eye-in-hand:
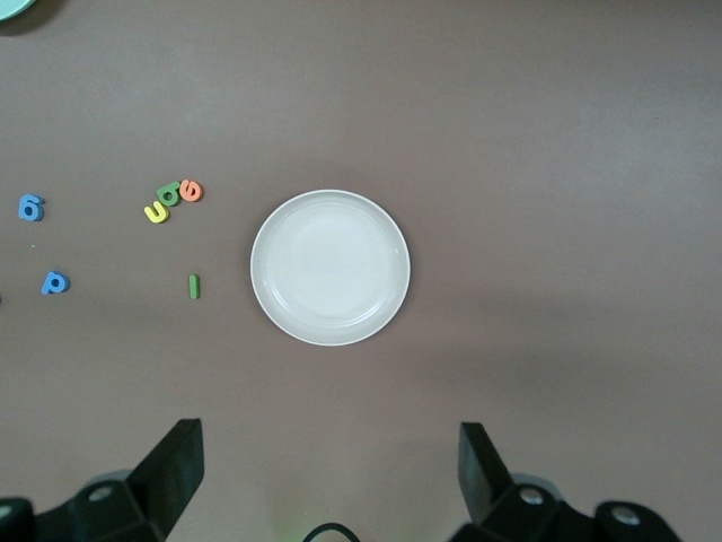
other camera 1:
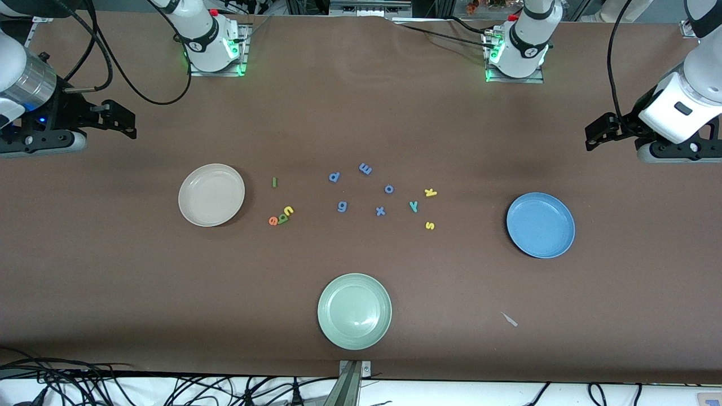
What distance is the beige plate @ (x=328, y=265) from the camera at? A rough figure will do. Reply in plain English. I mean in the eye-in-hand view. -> It's roughly 565 millimeters from the lens.
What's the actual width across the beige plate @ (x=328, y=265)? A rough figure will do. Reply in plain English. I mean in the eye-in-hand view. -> It's about 201 millimeters across.
